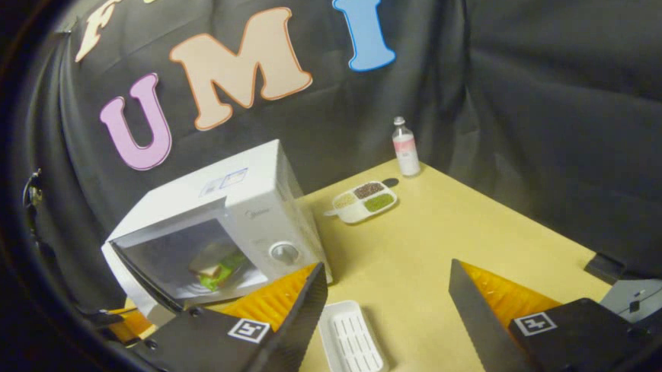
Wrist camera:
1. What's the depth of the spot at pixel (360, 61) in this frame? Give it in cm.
~62.5 cm.
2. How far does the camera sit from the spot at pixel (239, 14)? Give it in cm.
~48.4 cm.
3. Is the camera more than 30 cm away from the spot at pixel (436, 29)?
Yes.
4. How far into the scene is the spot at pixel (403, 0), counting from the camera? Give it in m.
~0.537 m.
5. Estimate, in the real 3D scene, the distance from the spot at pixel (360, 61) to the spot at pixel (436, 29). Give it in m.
~0.313 m.
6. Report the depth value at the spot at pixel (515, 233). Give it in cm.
~34.9 cm.
